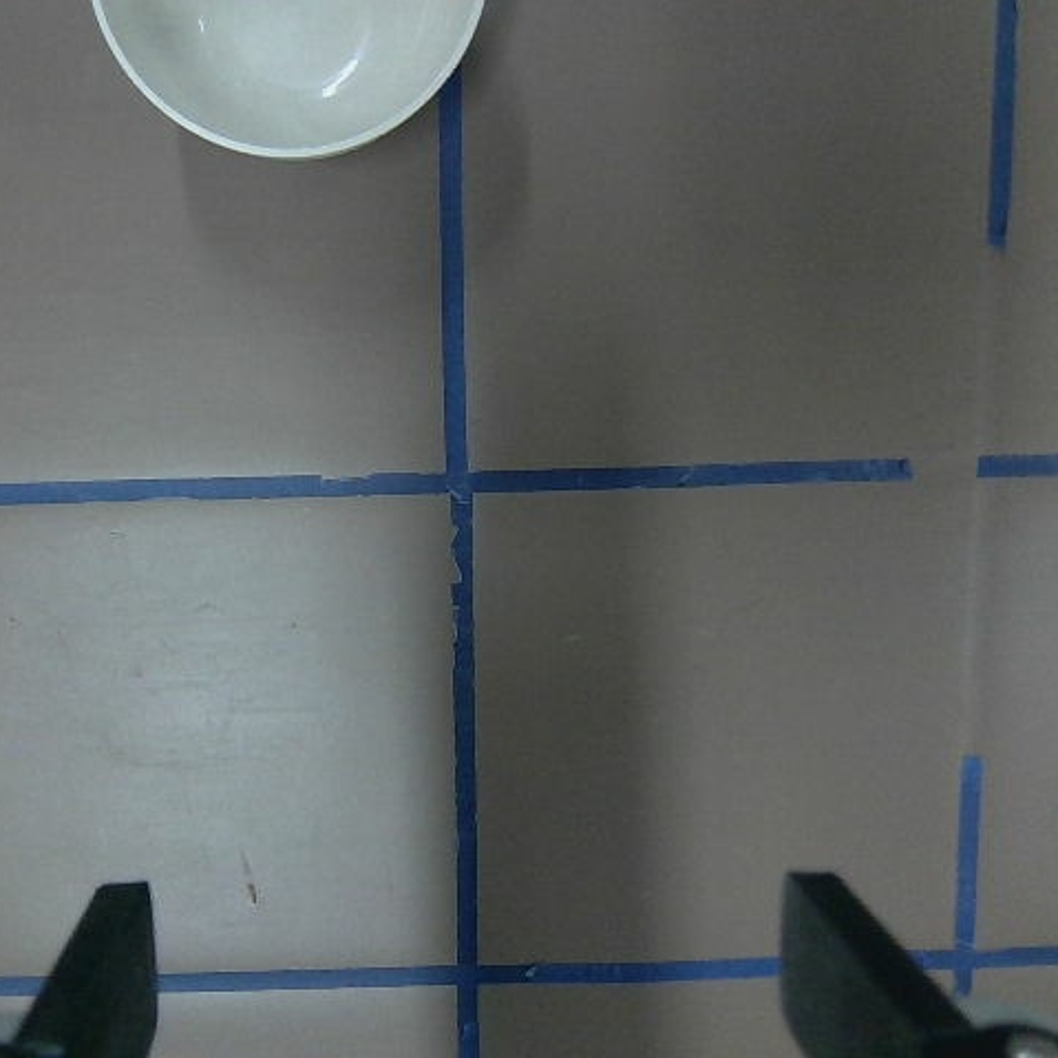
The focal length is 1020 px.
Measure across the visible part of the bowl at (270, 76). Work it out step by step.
True size ≈ 11.8 cm
Edges: (131, 78), (447, 78)
Apparent size = 447 − 131 = 316 px
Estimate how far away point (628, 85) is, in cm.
45.0
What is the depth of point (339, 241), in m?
0.458
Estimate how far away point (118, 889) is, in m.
0.142
